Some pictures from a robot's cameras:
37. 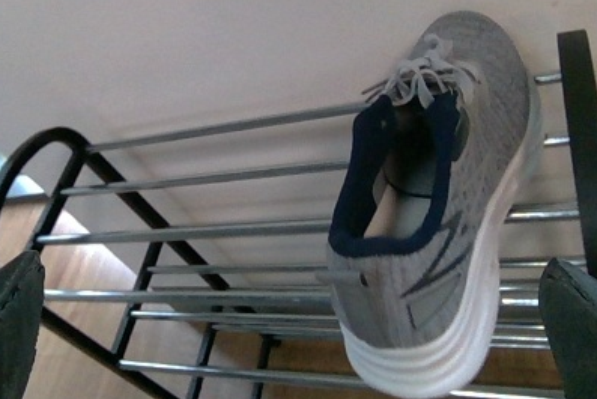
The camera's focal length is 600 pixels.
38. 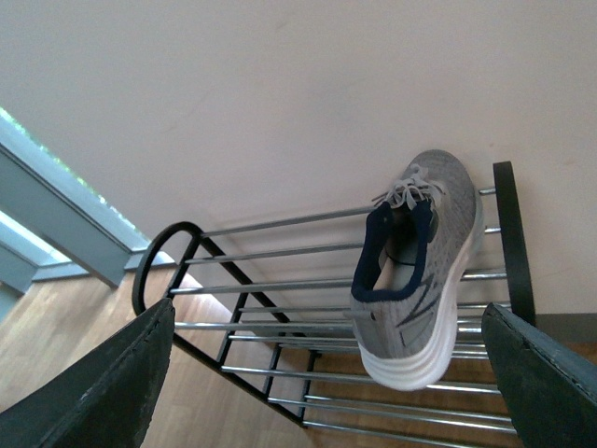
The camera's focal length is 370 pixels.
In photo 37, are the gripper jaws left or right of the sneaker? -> Left.
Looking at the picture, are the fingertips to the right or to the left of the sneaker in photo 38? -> Left.
